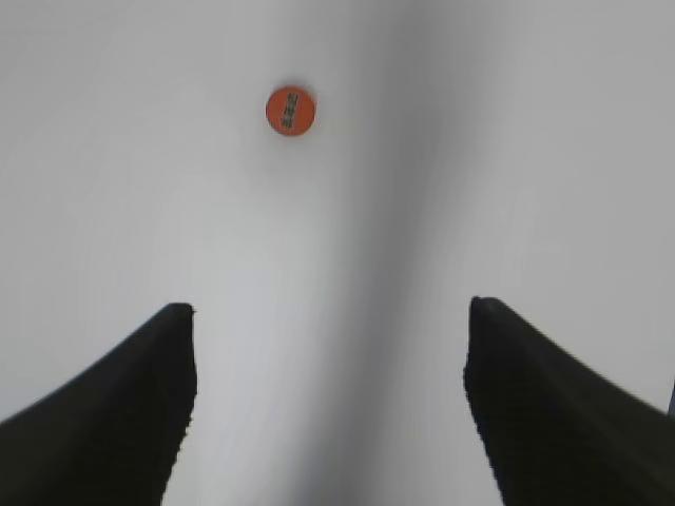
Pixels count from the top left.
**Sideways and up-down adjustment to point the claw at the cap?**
2.2cm left and 1.4cm up

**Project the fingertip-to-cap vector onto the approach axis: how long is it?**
20.4cm

